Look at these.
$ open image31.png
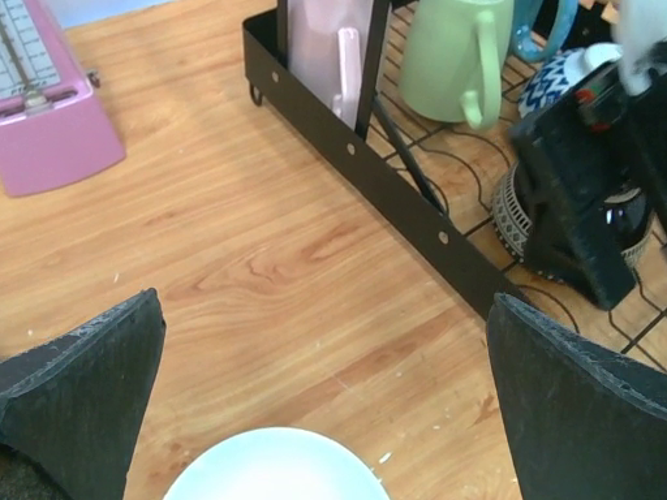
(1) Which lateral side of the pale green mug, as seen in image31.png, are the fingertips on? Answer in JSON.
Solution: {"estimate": "left"}
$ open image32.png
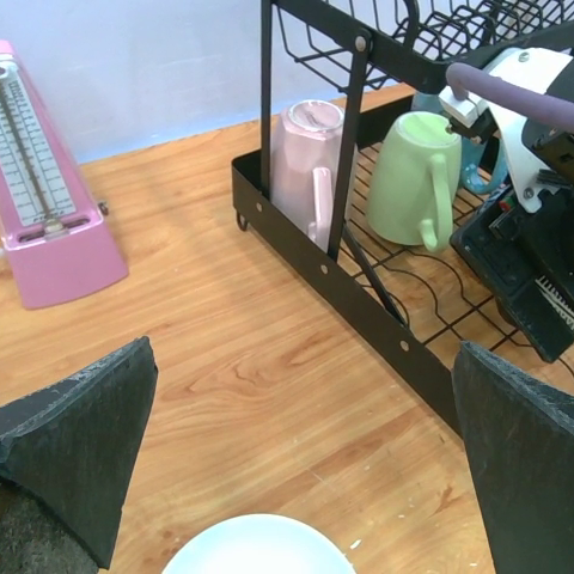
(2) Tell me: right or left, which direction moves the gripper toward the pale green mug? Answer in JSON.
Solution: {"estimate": "right"}
